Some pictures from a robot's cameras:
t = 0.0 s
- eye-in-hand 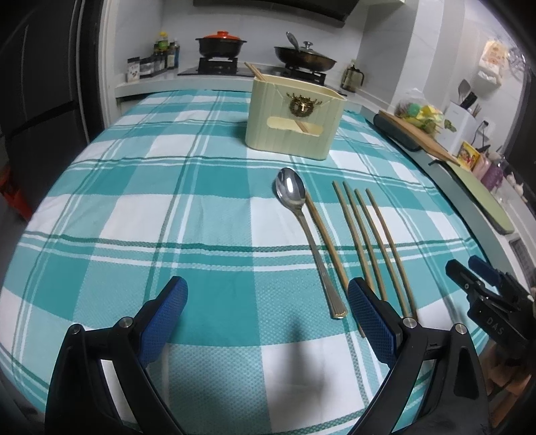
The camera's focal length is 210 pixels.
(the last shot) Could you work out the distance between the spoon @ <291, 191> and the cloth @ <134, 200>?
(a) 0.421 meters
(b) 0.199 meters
(b)
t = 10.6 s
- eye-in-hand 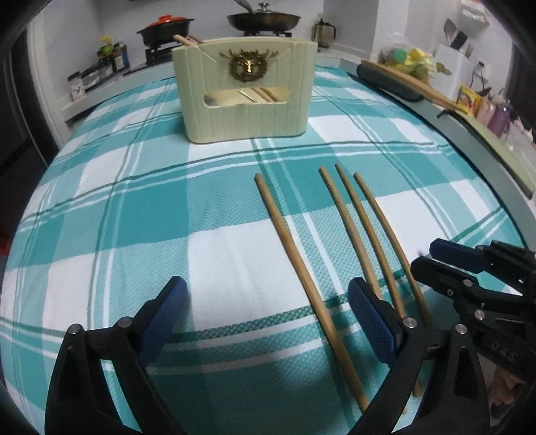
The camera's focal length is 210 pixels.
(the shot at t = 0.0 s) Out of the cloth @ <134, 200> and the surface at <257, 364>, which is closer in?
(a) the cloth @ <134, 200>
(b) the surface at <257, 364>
(b)
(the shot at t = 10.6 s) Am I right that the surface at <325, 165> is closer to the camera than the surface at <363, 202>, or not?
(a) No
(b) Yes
(a)
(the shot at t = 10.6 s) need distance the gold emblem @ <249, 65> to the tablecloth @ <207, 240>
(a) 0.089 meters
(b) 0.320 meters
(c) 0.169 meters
(c)
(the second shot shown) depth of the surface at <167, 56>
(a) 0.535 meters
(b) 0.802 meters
(a)
